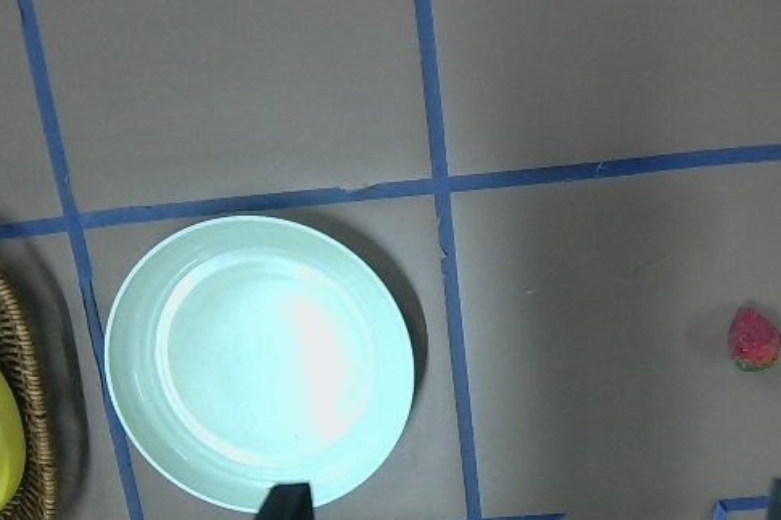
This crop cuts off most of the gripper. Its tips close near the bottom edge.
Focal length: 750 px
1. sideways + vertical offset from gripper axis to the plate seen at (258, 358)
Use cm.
16.7cm to the left, 5.6cm down
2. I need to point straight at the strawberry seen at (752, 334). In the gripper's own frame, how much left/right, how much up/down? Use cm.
14.8cm to the right, 3.5cm down
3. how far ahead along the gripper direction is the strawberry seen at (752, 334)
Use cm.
31.1cm
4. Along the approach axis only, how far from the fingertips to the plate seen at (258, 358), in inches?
12.9in
